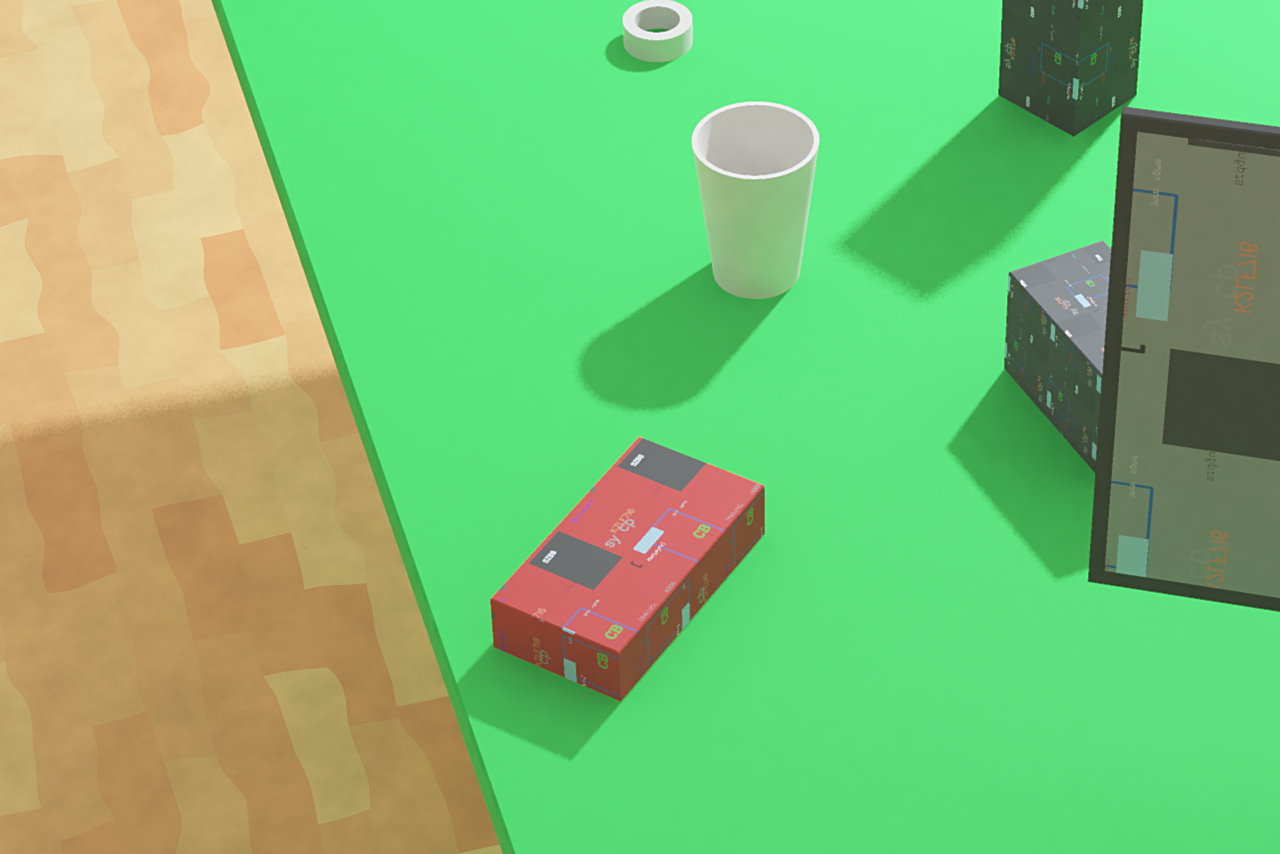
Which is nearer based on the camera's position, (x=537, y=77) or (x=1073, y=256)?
(x=1073, y=256)

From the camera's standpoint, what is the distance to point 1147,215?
1.91 m

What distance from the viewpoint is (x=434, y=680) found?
3082 millimetres

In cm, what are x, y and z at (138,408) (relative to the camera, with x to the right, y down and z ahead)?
(-44.3, -1.6, 334.4)

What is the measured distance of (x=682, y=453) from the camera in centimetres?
225.9

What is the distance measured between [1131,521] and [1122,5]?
576mm

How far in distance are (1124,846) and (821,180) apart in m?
0.61

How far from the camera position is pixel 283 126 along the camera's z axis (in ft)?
8.47

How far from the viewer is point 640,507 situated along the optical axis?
2.23m

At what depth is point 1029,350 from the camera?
232.6 cm

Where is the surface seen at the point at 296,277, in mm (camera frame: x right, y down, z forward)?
(-315, -137, 3476)

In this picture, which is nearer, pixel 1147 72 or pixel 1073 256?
pixel 1073 256

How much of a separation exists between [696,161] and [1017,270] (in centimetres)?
21.6

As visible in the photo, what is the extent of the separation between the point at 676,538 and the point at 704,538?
1.6 cm

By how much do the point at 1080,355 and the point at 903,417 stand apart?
13.2cm

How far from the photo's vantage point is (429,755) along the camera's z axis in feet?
9.90

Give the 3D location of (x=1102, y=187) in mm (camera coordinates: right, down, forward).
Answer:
(306, -158, 2506)

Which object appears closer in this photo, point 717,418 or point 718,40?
point 717,418

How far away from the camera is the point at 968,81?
259.8 cm

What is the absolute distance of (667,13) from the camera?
8.673 ft

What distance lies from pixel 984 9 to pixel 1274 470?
744mm
